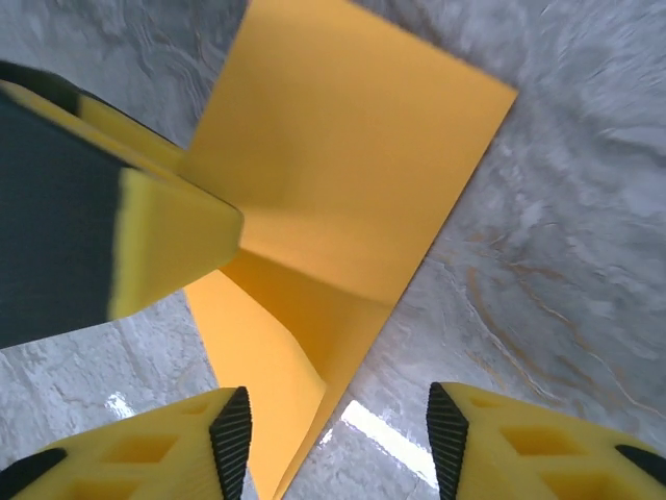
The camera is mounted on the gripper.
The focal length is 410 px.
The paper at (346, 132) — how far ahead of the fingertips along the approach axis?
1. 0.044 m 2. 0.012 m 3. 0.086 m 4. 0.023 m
3
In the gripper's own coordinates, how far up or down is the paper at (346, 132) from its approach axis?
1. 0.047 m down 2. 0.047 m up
2
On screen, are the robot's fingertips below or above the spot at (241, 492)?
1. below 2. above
2
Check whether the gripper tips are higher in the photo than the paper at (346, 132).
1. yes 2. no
2
